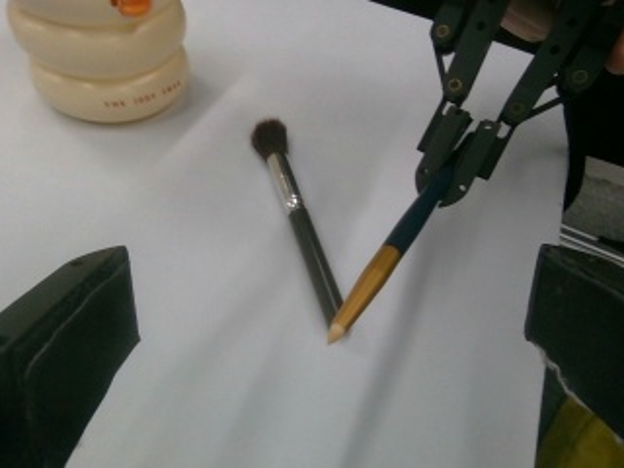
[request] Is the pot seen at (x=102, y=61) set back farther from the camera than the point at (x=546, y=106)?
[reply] Yes
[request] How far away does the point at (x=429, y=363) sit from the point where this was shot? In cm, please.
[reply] 20.6 cm
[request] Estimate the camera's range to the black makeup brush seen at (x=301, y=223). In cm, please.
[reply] 23.3 cm
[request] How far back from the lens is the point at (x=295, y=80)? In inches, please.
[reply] 13.3 in
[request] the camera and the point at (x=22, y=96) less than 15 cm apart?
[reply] No
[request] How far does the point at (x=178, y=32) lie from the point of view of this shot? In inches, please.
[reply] 10.1 in
